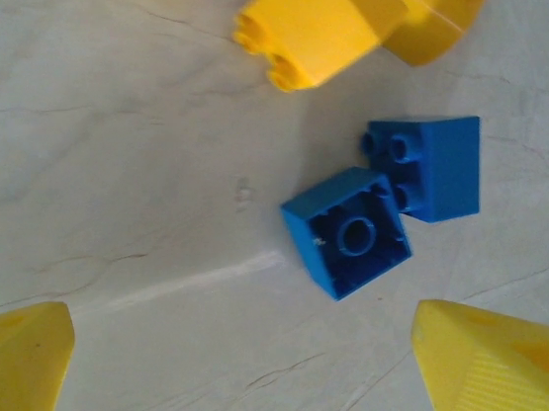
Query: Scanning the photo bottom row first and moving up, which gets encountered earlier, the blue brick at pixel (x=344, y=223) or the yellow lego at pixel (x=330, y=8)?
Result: the blue brick
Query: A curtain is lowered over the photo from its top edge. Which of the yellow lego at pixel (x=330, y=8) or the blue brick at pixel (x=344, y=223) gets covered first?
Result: the yellow lego
